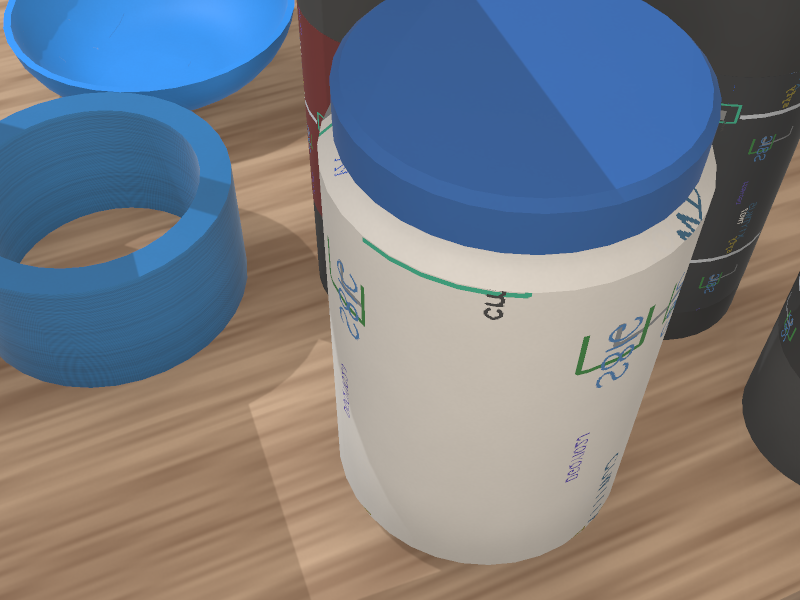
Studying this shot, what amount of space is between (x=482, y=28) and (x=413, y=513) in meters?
0.131

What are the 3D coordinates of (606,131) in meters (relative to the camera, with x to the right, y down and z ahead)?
(0.040, -0.033, 0.190)

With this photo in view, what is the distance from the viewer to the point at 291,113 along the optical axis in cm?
42.1

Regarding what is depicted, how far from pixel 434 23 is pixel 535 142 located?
0.044 metres

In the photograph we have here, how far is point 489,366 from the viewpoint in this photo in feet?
0.682

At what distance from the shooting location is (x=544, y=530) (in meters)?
0.270

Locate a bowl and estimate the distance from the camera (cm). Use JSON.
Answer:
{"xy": [147, 45], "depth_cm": 44.5}

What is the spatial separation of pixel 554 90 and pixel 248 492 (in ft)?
0.542

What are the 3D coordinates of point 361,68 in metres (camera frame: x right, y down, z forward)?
(-0.008, -0.048, 0.202)

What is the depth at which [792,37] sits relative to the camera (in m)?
0.248

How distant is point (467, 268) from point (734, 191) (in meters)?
0.133

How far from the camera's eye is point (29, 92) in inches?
16.88

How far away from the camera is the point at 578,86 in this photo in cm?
19.9

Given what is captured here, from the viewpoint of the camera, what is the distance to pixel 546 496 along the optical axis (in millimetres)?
254

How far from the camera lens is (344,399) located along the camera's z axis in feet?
0.859

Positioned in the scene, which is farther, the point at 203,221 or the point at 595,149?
the point at 203,221

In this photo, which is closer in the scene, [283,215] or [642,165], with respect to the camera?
[642,165]

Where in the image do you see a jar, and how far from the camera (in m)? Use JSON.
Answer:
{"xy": [505, 255], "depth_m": 0.189}
